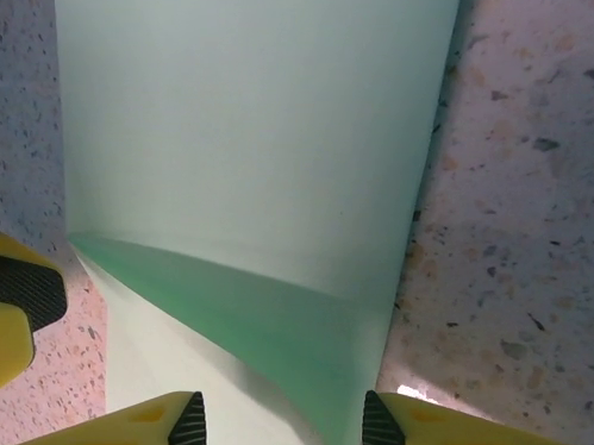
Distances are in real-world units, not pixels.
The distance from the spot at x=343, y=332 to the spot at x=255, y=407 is 4 cm.
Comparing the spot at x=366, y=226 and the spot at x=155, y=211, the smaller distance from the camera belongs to the spot at x=366, y=226.
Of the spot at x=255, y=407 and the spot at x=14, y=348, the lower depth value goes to the spot at x=14, y=348.
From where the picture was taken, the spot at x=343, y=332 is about 11 cm away.
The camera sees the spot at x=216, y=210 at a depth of 12 cm.
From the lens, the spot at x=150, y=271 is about 14 cm away.
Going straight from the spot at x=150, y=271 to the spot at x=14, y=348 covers 5 cm.
